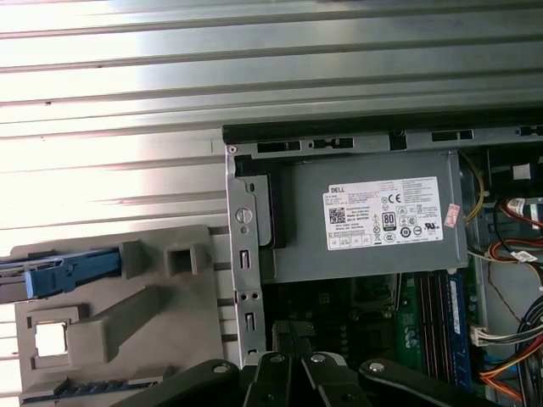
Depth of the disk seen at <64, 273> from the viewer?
Around 23.5 cm.
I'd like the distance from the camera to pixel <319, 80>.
Around 38.6 cm.
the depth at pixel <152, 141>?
It's about 38.0 cm away.
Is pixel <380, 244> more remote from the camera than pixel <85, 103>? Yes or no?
no
